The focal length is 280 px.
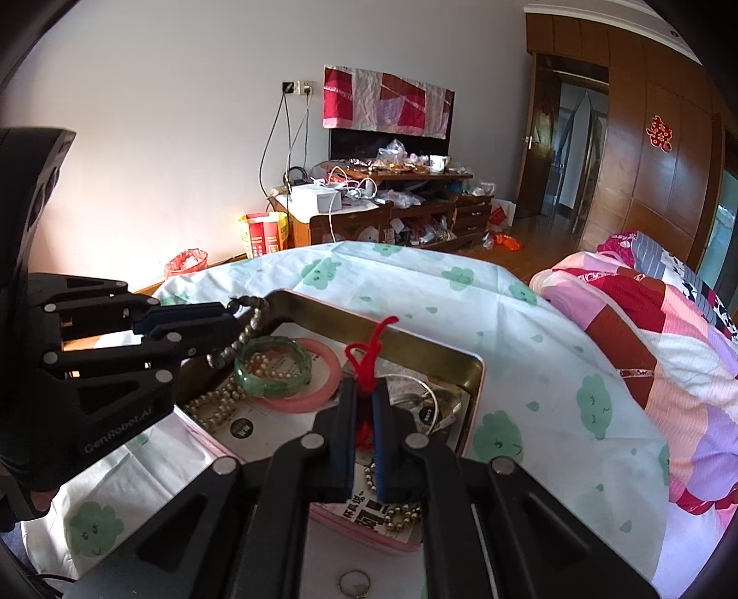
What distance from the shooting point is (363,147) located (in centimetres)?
140.1

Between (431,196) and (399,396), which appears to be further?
(431,196)

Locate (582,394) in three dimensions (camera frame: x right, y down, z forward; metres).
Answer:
(0.220, 0.080, 0.207)

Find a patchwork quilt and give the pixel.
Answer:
(669,350)

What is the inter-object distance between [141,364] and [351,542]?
0.499 ft

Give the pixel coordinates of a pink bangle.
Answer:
(323,392)

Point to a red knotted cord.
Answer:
(369, 355)

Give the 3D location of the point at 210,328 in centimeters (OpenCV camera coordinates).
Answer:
(-7.9, 0.8, 13.5)

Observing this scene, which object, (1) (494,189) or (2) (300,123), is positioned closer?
(2) (300,123)

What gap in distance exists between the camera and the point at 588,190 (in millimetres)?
2751

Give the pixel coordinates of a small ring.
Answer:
[354, 584]

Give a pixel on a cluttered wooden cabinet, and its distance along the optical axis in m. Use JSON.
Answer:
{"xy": [392, 208], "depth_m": 1.366}

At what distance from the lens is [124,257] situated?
1.11 metres

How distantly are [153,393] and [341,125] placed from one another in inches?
59.07

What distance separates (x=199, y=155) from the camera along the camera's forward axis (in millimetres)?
1074

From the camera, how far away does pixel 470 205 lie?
170.2cm

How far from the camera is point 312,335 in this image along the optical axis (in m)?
0.28

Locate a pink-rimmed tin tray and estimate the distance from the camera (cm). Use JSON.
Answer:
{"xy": [429, 343], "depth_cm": 21.8}

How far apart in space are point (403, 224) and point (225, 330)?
5.106 ft

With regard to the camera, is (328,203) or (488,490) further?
(328,203)

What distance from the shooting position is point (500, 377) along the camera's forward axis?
0.24 m

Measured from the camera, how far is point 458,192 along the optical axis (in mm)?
1638

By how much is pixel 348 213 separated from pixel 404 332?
1067mm
